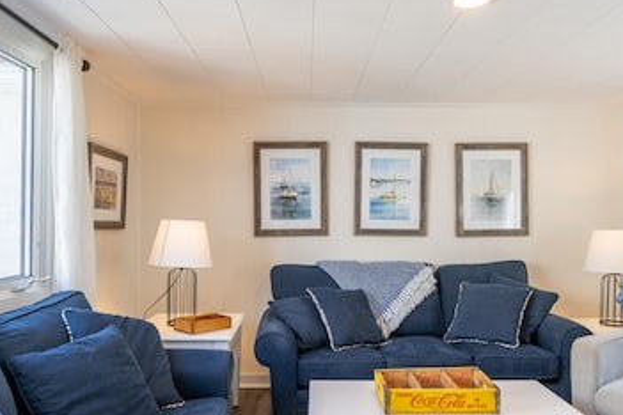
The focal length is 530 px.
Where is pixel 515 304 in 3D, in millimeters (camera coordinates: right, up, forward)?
(1344, -638, 3453)

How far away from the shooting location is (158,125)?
4250 mm

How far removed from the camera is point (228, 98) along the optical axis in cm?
410

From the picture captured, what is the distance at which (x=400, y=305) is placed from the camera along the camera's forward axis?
370 centimetres

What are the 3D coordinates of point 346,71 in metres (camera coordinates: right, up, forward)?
(0.23, 0.85, 3.39)

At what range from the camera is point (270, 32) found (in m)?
2.73

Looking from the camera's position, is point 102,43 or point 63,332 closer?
point 63,332

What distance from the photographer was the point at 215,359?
2.51 meters

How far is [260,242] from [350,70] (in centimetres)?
155

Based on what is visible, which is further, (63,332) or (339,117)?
(339,117)

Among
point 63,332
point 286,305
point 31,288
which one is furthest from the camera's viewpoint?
point 286,305

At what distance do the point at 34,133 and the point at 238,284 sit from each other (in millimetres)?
1931

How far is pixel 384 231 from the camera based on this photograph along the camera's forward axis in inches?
165

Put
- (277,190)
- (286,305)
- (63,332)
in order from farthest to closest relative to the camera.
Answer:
(277,190)
(286,305)
(63,332)

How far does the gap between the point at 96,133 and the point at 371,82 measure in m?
1.81

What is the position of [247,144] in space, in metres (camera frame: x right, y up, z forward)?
(-0.50, 0.49, 4.23)

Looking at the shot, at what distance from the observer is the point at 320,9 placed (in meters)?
2.43

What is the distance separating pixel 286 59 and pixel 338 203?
139cm

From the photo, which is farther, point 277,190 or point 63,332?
point 277,190

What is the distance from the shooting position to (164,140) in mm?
4244

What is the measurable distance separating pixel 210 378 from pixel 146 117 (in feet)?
8.08

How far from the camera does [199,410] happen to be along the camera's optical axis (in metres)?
2.23

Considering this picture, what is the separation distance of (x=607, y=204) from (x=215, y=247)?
10.4ft
